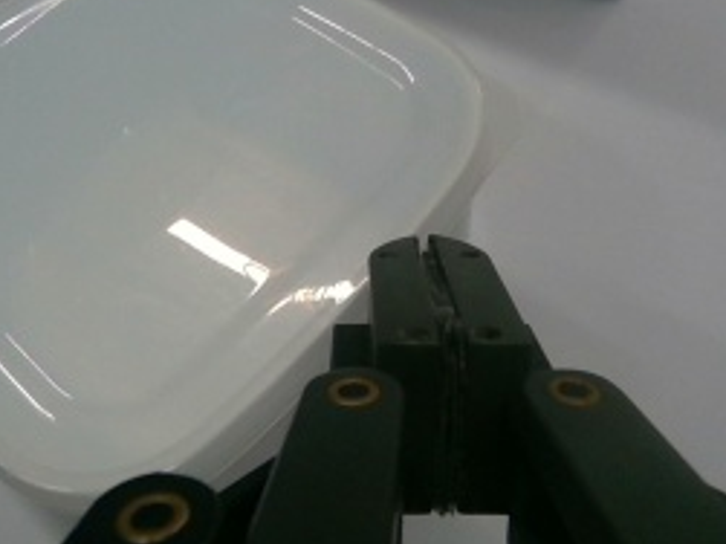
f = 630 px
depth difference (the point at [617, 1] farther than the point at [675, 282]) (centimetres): 4.7
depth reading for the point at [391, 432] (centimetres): 6.5
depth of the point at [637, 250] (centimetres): 17.2
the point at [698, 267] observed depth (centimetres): 16.7
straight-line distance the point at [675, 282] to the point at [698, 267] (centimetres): 0.8
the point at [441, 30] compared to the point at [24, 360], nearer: point at [24, 360]
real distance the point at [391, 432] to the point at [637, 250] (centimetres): 13.1
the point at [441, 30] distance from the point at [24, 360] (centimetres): 17.2
